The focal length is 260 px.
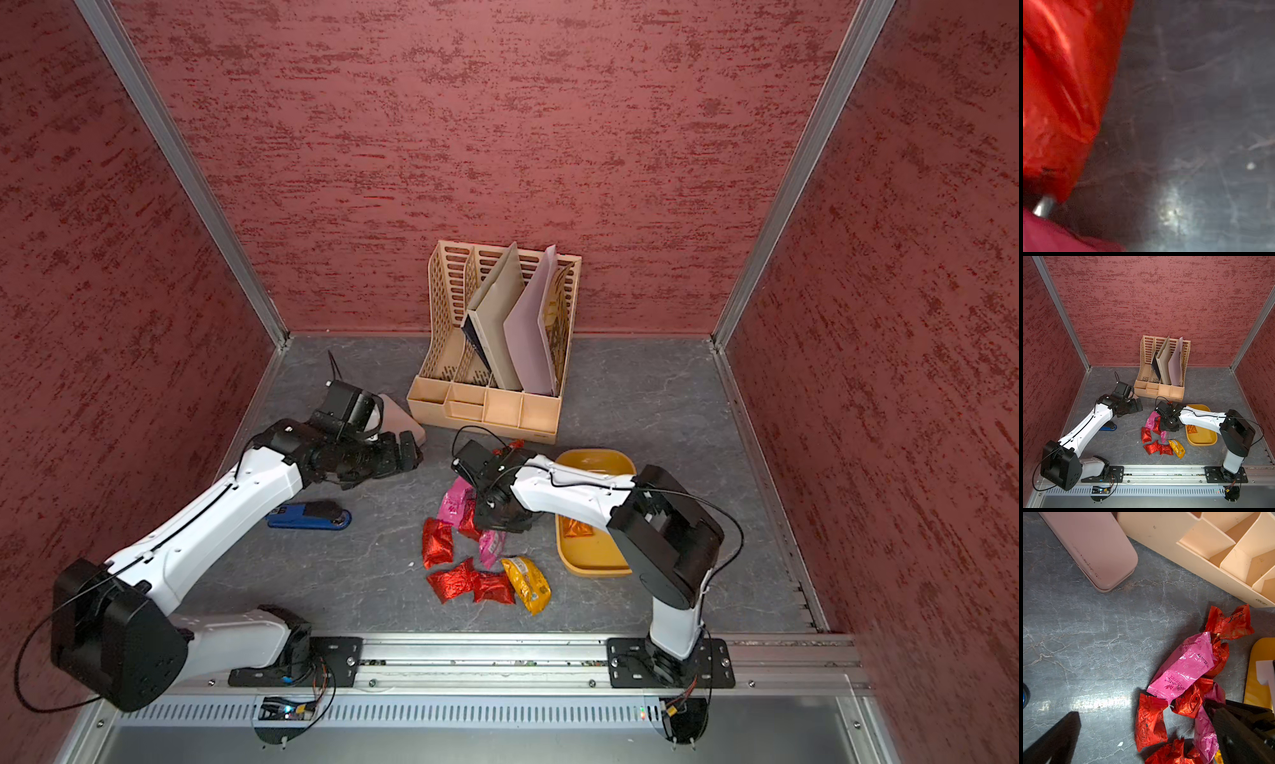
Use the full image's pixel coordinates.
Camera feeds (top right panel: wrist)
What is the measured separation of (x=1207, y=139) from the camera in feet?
0.359

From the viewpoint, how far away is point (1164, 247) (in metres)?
0.115

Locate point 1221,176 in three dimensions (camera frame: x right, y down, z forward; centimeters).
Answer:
(2.7, 1.9, 11.3)

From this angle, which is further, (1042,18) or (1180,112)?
(1180,112)

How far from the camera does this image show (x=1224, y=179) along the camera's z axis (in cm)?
11.3

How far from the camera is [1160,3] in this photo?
0.322 feet

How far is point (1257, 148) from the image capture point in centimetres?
11.3

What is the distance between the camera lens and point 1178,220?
114 millimetres

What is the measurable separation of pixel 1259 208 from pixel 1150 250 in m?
0.046

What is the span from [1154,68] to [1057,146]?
0.048 meters

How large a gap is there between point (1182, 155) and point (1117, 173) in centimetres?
2.6

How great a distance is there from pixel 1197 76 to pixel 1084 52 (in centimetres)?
5.1

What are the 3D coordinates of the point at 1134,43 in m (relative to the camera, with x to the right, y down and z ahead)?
(-0.006, -0.027, 0.099)

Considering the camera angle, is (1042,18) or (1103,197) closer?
(1042,18)

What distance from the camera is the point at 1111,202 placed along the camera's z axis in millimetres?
108

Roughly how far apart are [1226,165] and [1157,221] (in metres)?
0.034

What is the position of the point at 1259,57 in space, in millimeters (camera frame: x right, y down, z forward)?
(35, -20, 107)

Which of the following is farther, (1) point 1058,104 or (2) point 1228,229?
(2) point 1228,229

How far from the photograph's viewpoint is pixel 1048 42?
0.060 m

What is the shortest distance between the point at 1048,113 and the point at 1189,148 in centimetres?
6.1

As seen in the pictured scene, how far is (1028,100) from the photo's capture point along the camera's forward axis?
0.200 feet
